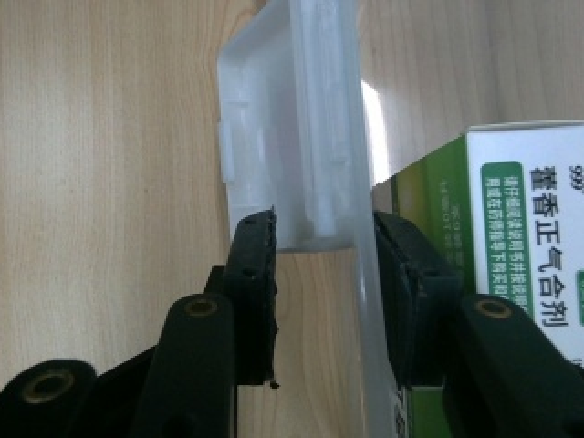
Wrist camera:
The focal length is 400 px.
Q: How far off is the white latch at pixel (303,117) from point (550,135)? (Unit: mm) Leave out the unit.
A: 52
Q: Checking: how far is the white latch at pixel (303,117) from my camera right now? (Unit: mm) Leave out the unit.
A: 81
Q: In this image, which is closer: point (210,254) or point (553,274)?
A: point (553,274)
